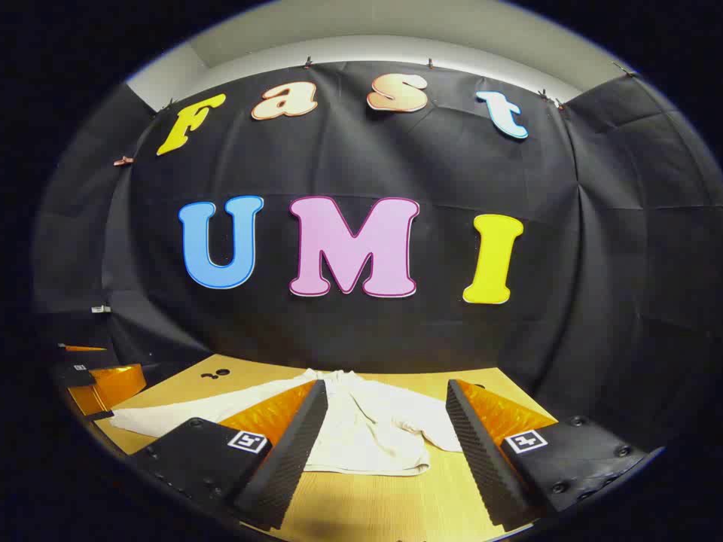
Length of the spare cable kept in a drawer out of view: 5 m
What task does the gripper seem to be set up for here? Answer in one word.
Folding

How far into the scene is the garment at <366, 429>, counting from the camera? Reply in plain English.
Along the camera's viewing axis, the garment at <366, 429> is 39.3 cm out.

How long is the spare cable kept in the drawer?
The spare cable is 5 m long.

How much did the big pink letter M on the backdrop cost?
I can't tell the letter's price from a photo.

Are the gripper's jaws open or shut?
They are open.

